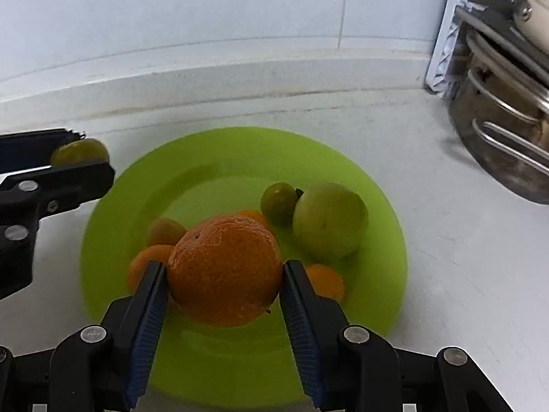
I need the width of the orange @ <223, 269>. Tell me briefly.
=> Close to 0.038 m.
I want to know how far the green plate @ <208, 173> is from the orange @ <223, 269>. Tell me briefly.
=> Somewhere around 0.180 m.
